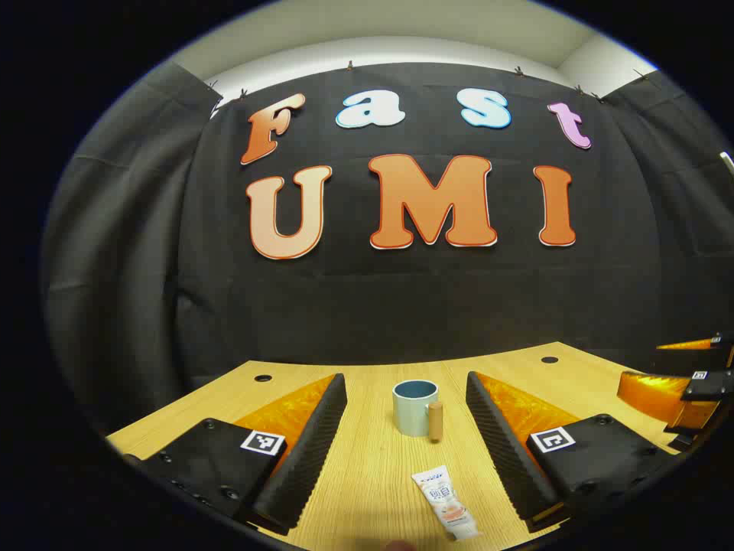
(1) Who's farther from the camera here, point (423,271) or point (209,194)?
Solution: Point (209,194).
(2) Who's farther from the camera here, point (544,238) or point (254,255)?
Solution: Point (254,255).
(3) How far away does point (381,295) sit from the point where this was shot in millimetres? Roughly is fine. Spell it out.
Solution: Seven hundred thirty-eight millimetres.
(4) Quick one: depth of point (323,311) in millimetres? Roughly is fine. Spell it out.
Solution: Seven hundred sixty-three millimetres.
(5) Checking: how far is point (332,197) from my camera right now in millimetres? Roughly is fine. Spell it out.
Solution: Seven hundred fifty-four millimetres.
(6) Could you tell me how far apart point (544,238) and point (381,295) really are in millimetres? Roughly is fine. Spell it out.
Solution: Five hundred sixty-four millimetres.
